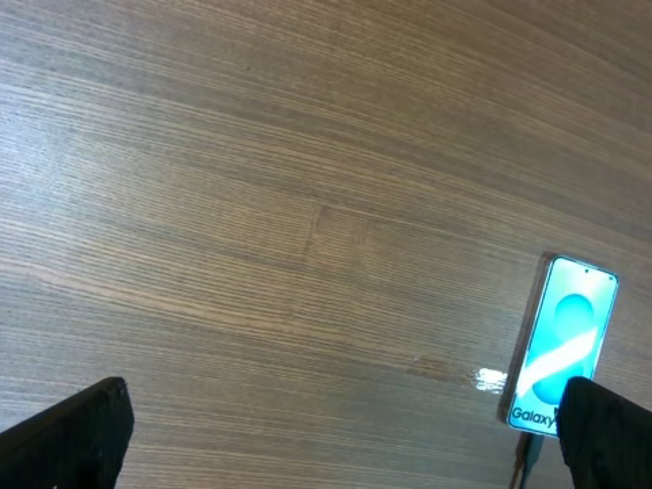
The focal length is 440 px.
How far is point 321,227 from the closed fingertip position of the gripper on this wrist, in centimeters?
22.7

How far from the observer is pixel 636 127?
0.370 m

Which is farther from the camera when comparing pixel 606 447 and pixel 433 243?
pixel 433 243

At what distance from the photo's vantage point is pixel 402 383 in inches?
13.14

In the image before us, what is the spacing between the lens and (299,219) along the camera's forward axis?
31.4 centimetres

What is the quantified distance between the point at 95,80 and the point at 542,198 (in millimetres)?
338

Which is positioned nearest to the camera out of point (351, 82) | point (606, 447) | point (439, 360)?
point (606, 447)

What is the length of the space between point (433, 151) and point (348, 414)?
0.208 m

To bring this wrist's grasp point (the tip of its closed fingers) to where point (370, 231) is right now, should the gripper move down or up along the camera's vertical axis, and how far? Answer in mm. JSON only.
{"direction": "up", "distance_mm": 44}

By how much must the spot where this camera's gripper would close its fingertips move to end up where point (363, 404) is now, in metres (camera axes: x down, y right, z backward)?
(0.085, 0.024, -0.233)

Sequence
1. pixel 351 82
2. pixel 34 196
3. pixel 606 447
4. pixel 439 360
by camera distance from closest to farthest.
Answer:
pixel 606 447 → pixel 34 196 → pixel 351 82 → pixel 439 360

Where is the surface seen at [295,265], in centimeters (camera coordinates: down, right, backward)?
(1.5, -2.1, -31.4)

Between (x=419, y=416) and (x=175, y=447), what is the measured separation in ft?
0.582

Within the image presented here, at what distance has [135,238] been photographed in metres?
0.293

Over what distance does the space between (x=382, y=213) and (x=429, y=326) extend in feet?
0.311

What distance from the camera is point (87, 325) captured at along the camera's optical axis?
0.947ft

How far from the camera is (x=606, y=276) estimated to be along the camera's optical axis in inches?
14.12

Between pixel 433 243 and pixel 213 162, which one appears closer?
pixel 213 162

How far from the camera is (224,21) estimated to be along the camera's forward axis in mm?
300

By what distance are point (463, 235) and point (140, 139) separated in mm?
241

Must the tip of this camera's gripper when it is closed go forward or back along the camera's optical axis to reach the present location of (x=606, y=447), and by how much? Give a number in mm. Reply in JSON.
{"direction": "back", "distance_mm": 18}

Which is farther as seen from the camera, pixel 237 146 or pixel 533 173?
pixel 533 173

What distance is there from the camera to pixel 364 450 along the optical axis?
329 mm

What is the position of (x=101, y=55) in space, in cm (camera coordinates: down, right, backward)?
(-12.0, -14.2, -28.6)

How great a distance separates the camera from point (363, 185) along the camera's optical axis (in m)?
0.323

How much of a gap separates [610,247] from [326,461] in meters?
0.296

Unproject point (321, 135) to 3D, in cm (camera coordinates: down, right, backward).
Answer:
(-7.8, -0.3, -31.5)
